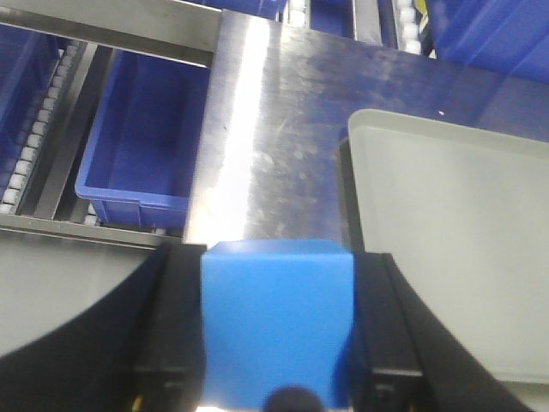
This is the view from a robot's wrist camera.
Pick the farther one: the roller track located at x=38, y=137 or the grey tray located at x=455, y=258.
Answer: The roller track.
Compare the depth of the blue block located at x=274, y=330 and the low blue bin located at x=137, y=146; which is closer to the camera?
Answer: The blue block.
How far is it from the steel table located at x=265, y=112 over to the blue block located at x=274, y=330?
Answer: 33.2 centimetres.
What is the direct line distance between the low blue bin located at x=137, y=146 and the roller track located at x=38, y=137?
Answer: 23.8 centimetres.
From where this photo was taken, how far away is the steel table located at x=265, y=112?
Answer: 40.8 centimetres.
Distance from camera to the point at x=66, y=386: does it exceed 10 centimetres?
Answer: No.
